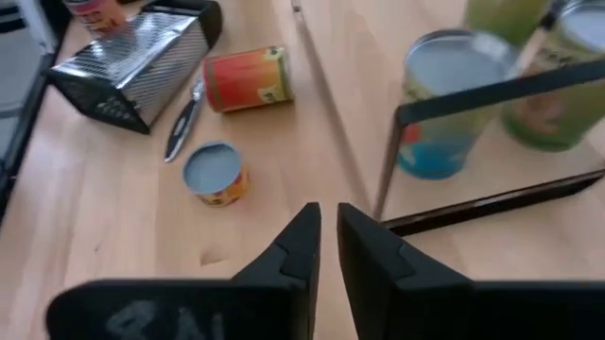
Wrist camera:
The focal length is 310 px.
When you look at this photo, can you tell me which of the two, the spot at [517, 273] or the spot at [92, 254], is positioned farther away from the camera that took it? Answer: Of the pair the spot at [517, 273] and the spot at [92, 254], the one farther out is the spot at [92, 254].
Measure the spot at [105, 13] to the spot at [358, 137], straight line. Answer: The direct distance between the spot at [105, 13] and the spot at [358, 137] works out to 0.427 m.
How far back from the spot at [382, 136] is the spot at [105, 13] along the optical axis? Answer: Taking the spot at [382, 136] as the reference, the spot at [105, 13] is farther away by 0.157 m.
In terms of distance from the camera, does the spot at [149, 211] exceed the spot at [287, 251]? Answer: Yep.
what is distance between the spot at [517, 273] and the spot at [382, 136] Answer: The distance of the spot at [517, 273] from the spot at [382, 136] is about 0.163 m.
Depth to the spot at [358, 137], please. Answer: The spot at [358, 137] sits 0.296 m from the camera.
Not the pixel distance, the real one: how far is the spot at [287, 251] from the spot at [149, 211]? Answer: The estimated distance from the spot at [149, 211] to the spot at [287, 251] is 0.313 m.
